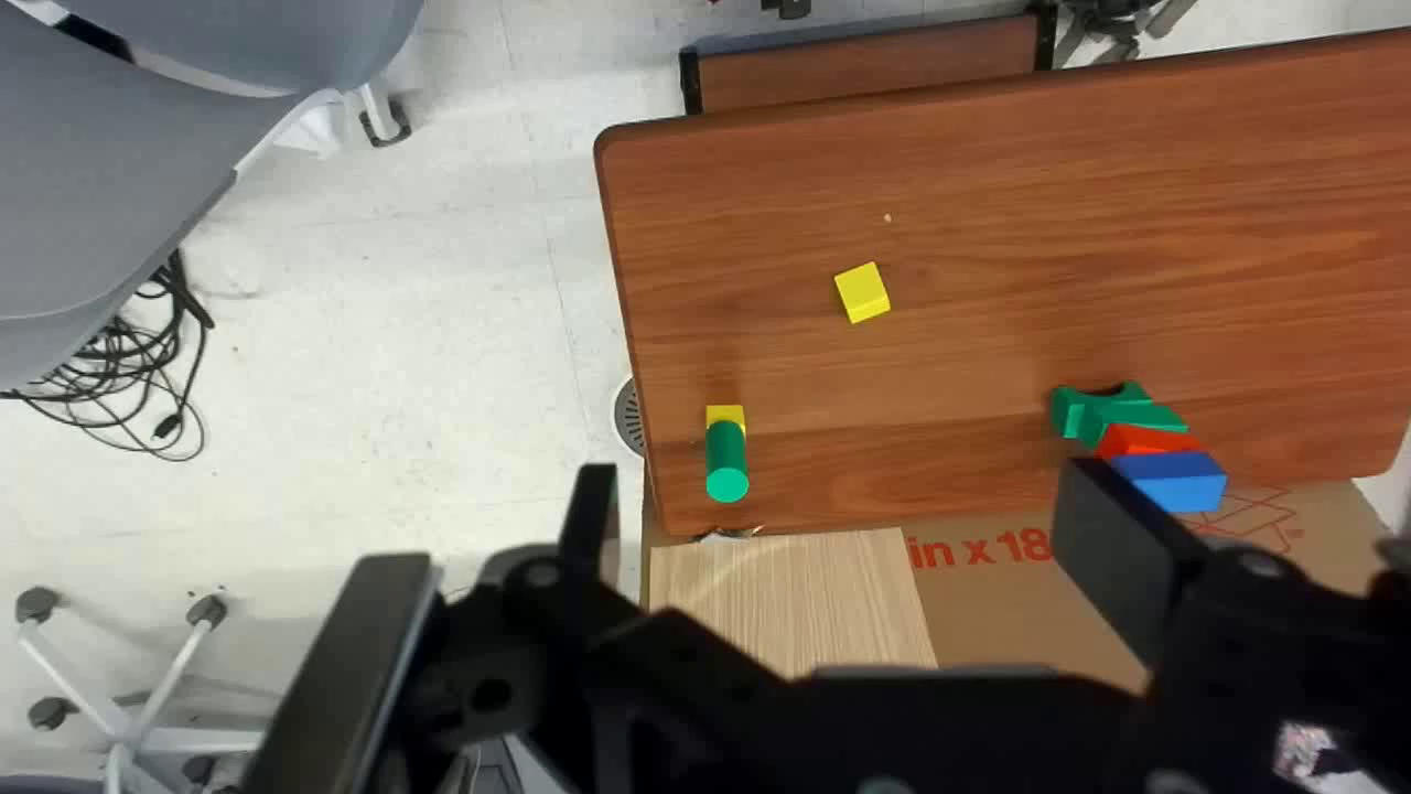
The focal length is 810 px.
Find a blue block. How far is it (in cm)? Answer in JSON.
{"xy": [1174, 486], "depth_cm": 54.5}
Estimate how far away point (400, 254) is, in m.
1.396
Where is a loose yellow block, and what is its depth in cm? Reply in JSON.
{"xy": [863, 291], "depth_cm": 57.1}
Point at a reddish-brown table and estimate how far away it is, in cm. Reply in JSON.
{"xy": [1102, 222], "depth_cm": 55.3}
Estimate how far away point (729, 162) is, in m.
0.539
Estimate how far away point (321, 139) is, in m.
0.698
